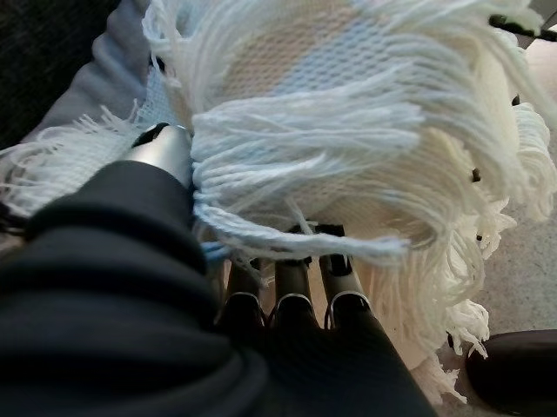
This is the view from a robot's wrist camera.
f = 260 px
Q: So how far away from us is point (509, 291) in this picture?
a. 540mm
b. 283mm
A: b.
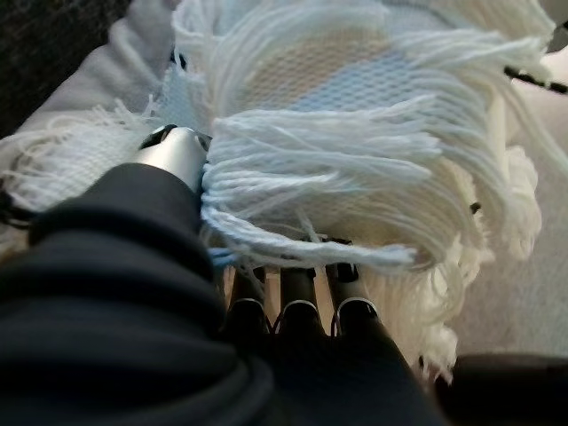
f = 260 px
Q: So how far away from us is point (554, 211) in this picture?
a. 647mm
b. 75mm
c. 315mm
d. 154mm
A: c.
